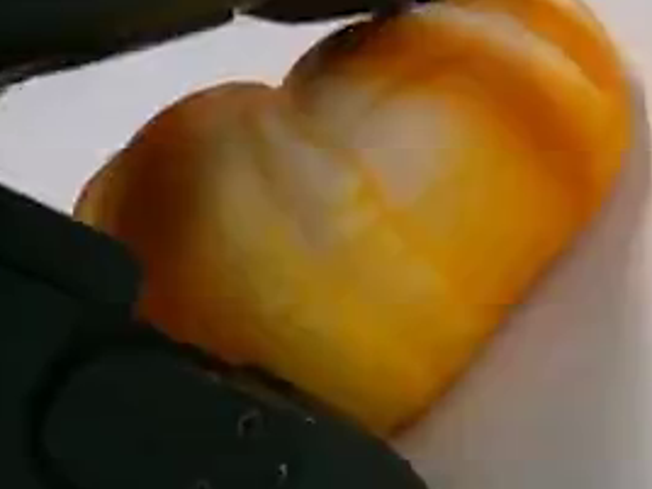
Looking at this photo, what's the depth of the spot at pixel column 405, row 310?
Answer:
0.131 m.
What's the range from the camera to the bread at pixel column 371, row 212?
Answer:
0.129 m.
